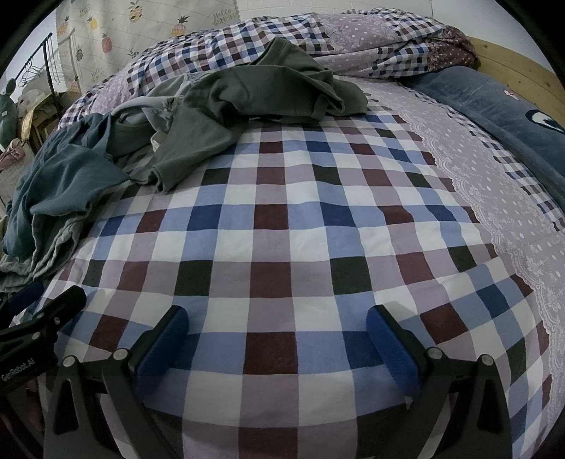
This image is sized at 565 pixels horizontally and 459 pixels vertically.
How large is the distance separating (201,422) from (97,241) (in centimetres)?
17.2

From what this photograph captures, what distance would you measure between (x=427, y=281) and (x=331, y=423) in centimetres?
10.2

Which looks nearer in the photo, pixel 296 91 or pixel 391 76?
pixel 296 91

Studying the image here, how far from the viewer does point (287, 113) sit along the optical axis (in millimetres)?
214

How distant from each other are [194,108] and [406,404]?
0.312 m

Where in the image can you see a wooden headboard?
(522, 71)

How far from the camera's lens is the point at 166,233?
5.87 inches

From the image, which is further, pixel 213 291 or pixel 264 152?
pixel 264 152

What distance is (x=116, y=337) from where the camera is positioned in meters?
0.099

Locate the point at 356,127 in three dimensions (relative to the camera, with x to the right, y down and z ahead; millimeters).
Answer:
(104, -156, 246)

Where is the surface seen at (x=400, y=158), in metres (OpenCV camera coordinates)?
(0.137, -0.097, 0.204)

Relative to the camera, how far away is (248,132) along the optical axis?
235mm

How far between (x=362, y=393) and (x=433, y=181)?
21.0cm

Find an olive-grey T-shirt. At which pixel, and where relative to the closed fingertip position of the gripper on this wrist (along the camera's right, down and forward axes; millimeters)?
(254,92), offset (-26, -197, 58)

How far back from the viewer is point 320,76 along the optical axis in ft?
0.668

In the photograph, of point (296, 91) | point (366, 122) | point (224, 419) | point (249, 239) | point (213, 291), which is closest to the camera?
point (224, 419)

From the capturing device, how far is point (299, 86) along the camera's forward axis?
19.1 cm

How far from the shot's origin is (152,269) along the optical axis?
0.131 meters

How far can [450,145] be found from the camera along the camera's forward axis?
0.231 m
